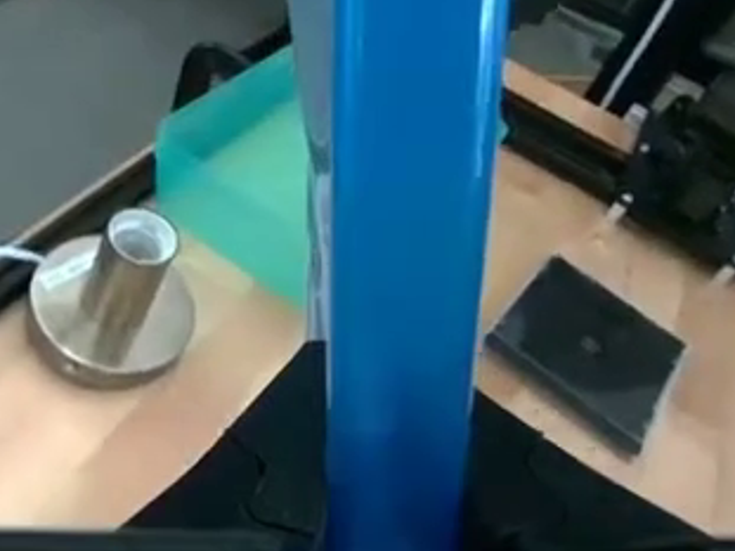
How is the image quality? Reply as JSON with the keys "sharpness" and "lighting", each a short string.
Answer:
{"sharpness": "somewhat soft and blurry", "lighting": "bright enough to see the tabletop objects clearly"}
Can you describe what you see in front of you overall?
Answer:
A light wooden tabletop holds a round metal base with a short hollow cylinder and a cord, a translucent green tray, and a flat black square case. A tall, shiny blue object fills the middle of the view, rising from between black parts at the bottom edge. Dark equipment and a grey surface are visible in the background.
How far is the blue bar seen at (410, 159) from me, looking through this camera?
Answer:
5.9 cm
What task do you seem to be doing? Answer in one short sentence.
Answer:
I seem to be holding or handling a long blue object above a wooden table.
